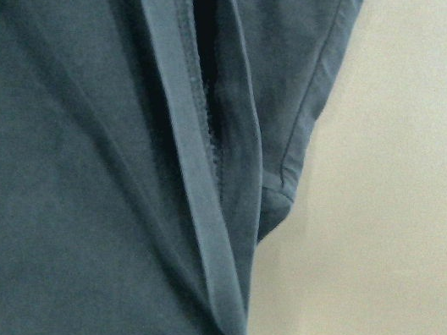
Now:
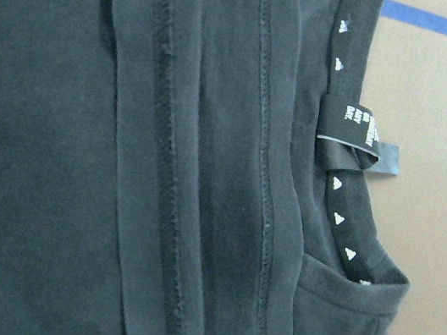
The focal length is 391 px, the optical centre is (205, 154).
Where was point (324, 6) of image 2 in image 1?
out of view
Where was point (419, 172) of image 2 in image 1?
out of view
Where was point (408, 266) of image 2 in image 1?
out of view
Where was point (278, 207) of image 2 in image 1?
out of view
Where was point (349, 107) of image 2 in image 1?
out of view
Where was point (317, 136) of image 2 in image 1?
out of view
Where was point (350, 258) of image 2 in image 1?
out of view
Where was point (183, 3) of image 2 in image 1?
out of view
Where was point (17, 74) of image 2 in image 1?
out of view
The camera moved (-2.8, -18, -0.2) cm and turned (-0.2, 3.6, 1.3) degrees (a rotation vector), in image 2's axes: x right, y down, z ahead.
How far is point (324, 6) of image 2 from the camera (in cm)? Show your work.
Same point in image 1: out of view, so can't triangulate
Depth: about 19.4 cm
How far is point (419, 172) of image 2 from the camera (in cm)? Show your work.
Same point in image 1: out of view, so can't triangulate
Depth: about 22.4 cm
